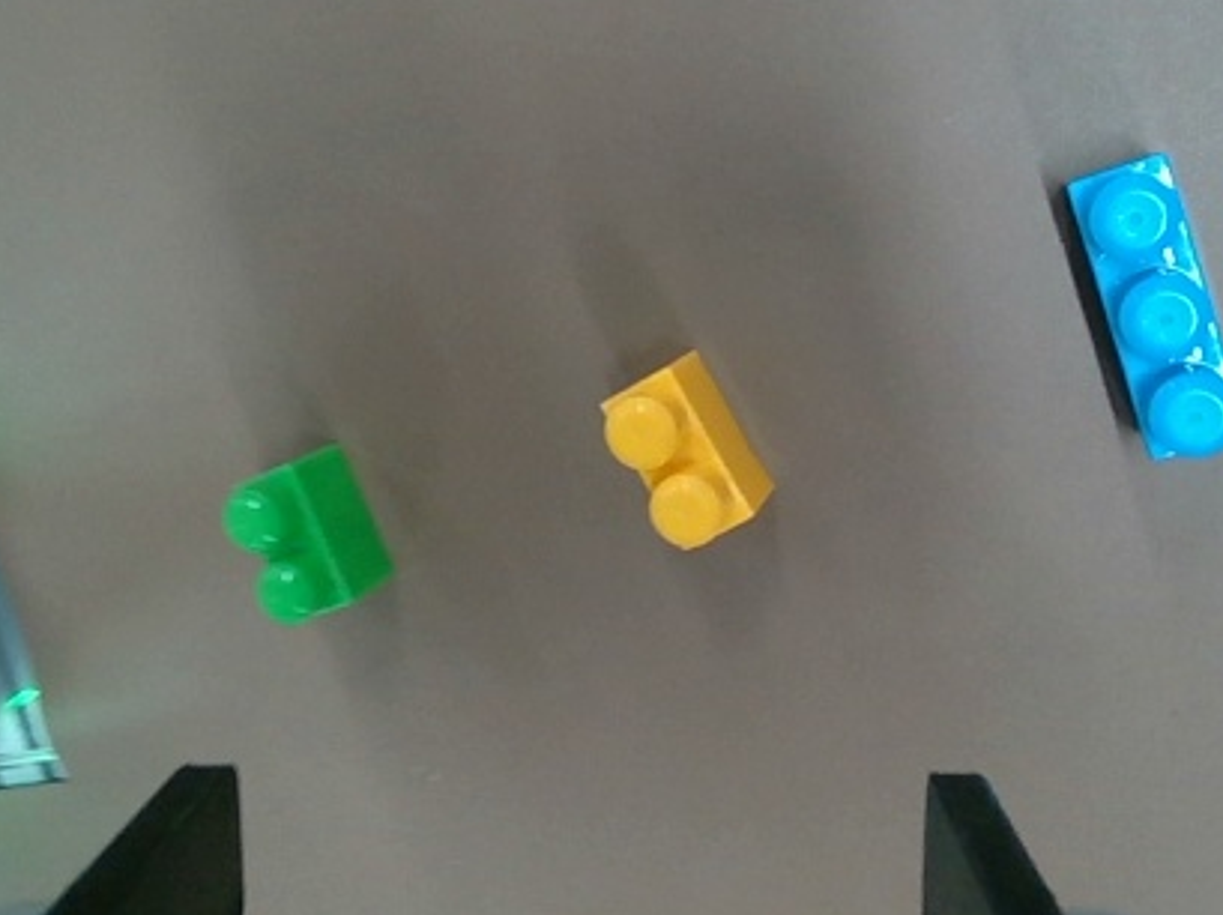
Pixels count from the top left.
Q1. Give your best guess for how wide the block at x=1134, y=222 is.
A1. approx. 2.9 cm

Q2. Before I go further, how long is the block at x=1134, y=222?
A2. approx. 9.3 cm

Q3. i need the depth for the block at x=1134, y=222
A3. approx. 34.8 cm

